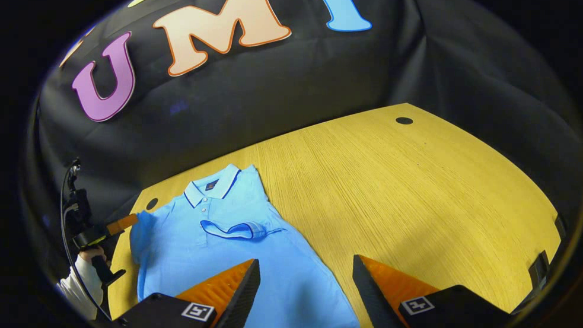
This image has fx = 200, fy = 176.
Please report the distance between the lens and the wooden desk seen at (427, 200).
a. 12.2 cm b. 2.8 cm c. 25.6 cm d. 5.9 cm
c

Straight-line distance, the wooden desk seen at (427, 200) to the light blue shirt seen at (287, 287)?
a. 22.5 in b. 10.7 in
b

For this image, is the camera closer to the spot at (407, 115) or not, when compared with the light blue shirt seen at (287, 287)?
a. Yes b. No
b

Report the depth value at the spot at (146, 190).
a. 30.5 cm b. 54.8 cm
b

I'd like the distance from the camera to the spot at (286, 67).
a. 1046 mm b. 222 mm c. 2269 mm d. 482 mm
d

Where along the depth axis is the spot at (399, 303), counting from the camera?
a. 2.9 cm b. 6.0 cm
b

